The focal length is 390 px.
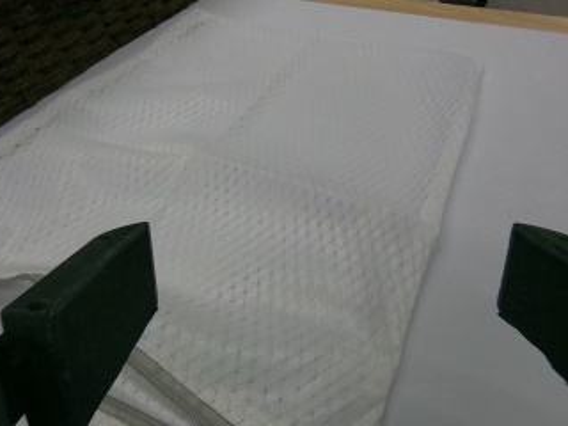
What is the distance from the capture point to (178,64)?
329 mm

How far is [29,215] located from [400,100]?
249 mm

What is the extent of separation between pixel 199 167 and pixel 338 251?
10.3 centimetres

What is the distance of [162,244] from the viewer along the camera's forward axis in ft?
0.660

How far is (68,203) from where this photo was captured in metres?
0.225

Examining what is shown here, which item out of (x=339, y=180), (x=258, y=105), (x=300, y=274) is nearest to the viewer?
(x=300, y=274)

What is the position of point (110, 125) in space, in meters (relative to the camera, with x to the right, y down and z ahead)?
(-0.123, -0.062, 0.275)

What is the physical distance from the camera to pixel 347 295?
17.4 cm

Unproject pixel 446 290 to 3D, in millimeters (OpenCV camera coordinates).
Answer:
(74, 35, 173)

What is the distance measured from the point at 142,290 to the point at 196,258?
4.23 inches

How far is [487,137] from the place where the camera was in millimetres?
242

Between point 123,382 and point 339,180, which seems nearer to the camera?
point 123,382

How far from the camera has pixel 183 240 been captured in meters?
0.202

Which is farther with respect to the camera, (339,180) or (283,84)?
(283,84)

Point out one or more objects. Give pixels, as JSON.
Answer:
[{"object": "mesh bag", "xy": [272, 222]}]

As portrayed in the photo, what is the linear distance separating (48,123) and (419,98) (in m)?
0.268

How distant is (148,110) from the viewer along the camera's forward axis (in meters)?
0.284

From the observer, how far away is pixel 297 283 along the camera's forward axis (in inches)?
7.09
